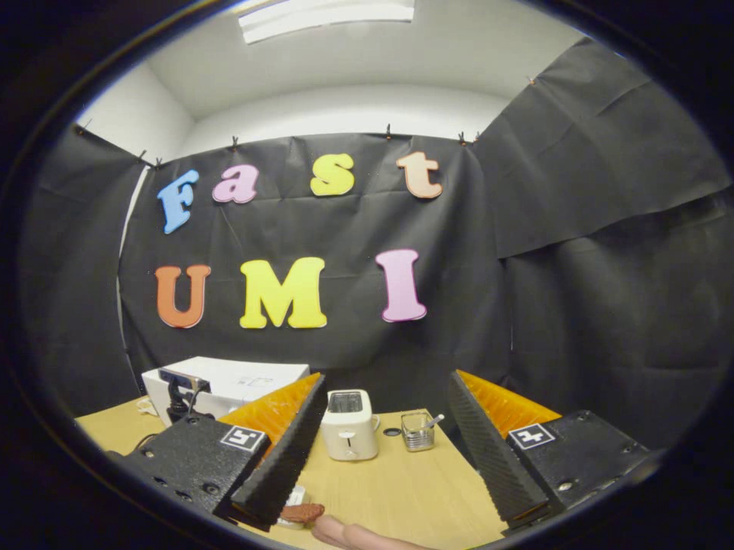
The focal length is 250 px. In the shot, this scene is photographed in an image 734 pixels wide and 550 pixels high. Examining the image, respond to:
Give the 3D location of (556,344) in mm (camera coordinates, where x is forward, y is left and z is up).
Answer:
(589, -613, -255)

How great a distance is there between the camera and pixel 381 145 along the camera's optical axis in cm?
108.4

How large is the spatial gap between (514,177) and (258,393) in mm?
1146

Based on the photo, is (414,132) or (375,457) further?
(414,132)

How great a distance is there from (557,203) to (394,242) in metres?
0.652

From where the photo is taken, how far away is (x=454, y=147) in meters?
1.086

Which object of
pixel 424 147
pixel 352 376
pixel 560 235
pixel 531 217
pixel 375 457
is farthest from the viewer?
pixel 424 147

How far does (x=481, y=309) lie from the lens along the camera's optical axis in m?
0.905

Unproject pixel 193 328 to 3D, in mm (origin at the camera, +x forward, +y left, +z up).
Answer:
(834, 748, -254)

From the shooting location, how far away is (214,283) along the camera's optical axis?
89.1cm

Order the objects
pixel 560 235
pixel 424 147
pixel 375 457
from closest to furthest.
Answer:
1. pixel 375 457
2. pixel 560 235
3. pixel 424 147

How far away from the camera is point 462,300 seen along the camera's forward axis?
932 millimetres

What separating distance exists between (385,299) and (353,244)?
0.280 meters

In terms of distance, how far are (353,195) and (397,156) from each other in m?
0.339

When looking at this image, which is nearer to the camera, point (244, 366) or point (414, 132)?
point (244, 366)

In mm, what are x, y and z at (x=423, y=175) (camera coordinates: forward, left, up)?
(1032, -255, 526)

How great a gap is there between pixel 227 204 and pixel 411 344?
1.074 metres

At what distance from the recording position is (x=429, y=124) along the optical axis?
1460 mm

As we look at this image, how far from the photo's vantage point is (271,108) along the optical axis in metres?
1.416

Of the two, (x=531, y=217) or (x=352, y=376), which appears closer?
(x=531, y=217)

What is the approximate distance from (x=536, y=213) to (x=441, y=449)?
0.895 meters

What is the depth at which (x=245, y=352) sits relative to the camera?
0.860 metres

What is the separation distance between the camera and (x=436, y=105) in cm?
152.2
